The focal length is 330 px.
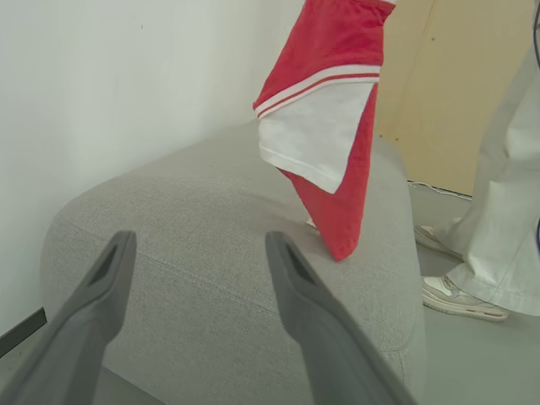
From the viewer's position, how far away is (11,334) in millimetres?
551

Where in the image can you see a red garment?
(328,96)

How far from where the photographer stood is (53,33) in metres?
0.449

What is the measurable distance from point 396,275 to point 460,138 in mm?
1379

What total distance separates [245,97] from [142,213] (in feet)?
3.245

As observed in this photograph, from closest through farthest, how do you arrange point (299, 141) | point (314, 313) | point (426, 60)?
point (314, 313) → point (299, 141) → point (426, 60)

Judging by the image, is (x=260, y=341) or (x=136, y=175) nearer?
(x=260, y=341)

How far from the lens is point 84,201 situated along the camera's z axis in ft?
1.546

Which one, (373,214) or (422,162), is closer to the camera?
(373,214)

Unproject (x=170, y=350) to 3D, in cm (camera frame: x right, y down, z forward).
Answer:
(-12.3, 18.7, 39.9)

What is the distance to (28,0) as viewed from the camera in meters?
0.396

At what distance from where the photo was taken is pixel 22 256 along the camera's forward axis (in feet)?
1.732

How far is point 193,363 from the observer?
394 millimetres

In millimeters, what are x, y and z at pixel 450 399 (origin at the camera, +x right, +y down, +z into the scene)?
(342, 378, 690)

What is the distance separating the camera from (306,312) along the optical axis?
0.296 feet

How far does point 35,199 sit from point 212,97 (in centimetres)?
67.0

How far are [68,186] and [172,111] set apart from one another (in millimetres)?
370

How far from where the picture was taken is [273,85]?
0.376 meters
